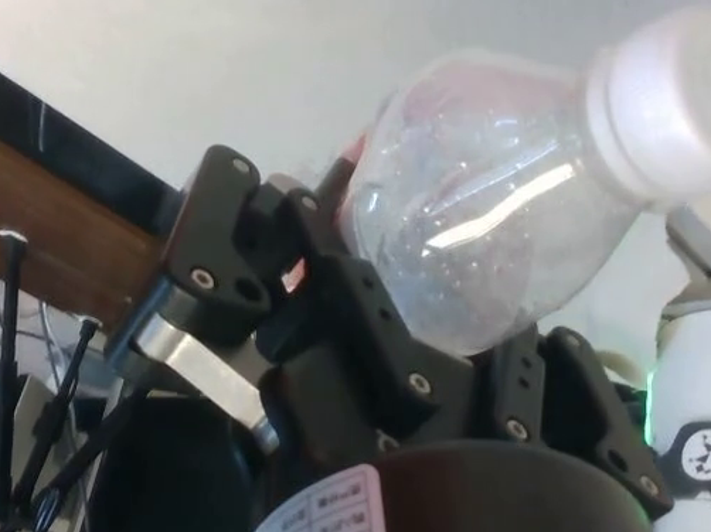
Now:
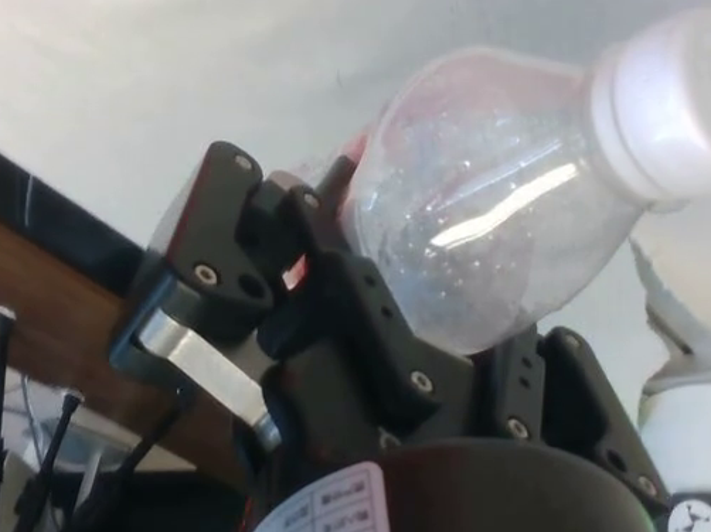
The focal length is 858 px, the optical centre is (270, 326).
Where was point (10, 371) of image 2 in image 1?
[26, 295]
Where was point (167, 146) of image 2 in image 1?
[159, 55]
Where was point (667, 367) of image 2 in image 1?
[688, 290]
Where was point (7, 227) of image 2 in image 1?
[11, 146]
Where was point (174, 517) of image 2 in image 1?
[196, 442]
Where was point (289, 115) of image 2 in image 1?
[283, 18]
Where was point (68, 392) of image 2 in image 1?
[86, 318]
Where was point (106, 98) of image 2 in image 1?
[93, 3]
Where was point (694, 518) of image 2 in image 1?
[710, 448]
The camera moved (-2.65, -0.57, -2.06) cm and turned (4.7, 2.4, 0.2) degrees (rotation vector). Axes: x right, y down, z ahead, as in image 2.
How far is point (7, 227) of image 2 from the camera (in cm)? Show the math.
Match in image 1: (11, 146)
Lens distortion: small
Corrected for the turn = (11, 146) rotated by (-4.7, -2.4, -0.2) degrees = (-25, 217)
Disparity in x = -25 - 7 = -32 px
Pixels from centre = -25 - 270 = -295 px
Depth = (focal length · move right - pixels from centre · move ahead) / disparity = (858 · (-2.65) - (-295) · (-2.06)) / (-32) = (-2273.7 - 607.7) / (-32) = -2881.4 / (-32) = 90.0 cm
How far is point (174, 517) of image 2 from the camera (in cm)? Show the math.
Match in image 1: (196, 442)
Lens distortion: small
Corrected for the turn = (196, 442) rotated by (-4.7, -2.4, -0.2) degrees = (159, 516)
Disparity in x = 159 - 174 = -15 px
Pixels from centre = 159 - 270 = -111 px
Depth = (focal length · move right - pixels from centre · move ahead) / disparity = (858 · (-2.65) - (-111) · (-2.06)) / (-15) = (-2273.7 - 228.66) / (-15) = -2502.36 / (-15) = 166.8 cm
